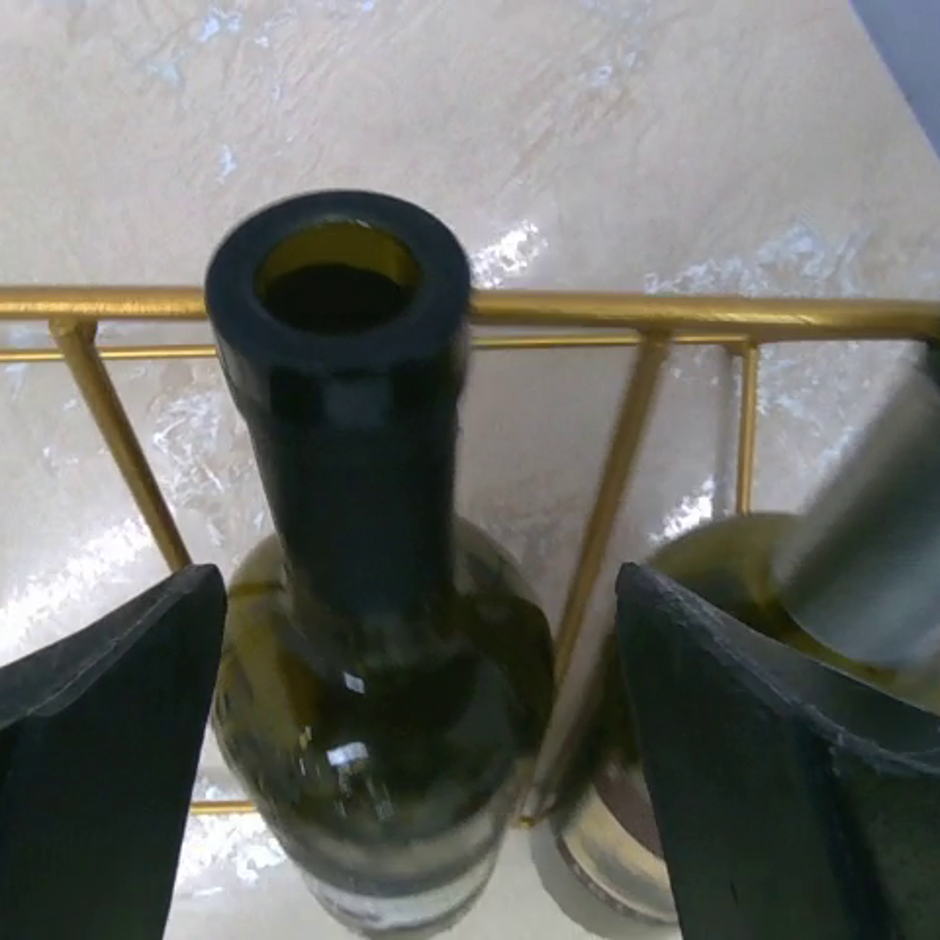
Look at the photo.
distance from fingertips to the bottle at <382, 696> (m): 0.012
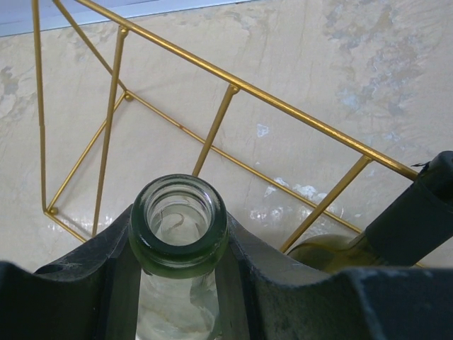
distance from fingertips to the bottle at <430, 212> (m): 0.116
